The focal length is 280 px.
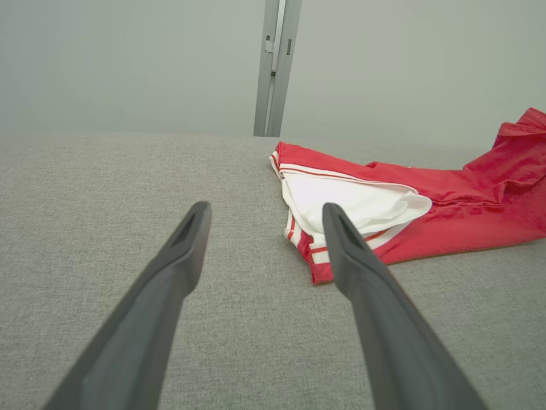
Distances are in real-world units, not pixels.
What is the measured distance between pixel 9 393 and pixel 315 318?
0.196 meters

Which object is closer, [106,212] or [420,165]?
[106,212]

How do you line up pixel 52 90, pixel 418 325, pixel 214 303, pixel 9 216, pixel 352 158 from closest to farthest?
1. pixel 418 325
2. pixel 214 303
3. pixel 9 216
4. pixel 352 158
5. pixel 52 90

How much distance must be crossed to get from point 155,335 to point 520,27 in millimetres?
1165

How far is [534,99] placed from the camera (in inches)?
37.13

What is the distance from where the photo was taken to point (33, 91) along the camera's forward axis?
619 mm

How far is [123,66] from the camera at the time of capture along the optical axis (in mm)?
632

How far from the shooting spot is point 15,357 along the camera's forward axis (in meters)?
0.158

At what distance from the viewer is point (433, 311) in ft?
0.763

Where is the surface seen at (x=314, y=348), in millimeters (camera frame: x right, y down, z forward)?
(28, 99, 196)

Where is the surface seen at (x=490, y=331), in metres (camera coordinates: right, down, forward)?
(0.175, 0.102, 0.228)

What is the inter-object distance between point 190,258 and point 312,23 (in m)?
0.748

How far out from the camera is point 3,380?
0.487ft

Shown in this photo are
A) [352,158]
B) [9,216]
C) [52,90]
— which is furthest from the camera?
[52,90]

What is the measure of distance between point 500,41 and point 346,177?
0.859 meters

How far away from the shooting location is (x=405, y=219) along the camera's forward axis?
0.886 ft

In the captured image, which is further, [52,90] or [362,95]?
[362,95]

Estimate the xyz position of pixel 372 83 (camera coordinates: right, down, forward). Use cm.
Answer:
(28.1, -34.4, 78.3)

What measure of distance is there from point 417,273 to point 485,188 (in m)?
0.212

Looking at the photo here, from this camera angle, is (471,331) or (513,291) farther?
(513,291)

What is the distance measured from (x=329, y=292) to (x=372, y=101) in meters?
0.738

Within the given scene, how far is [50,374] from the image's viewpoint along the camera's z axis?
156 millimetres

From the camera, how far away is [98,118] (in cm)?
68.9
